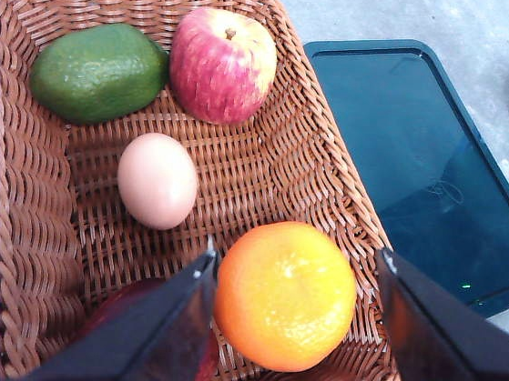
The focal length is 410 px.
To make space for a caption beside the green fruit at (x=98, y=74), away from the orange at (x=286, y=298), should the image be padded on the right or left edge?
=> left
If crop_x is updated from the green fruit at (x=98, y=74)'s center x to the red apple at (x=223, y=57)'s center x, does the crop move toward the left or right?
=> right
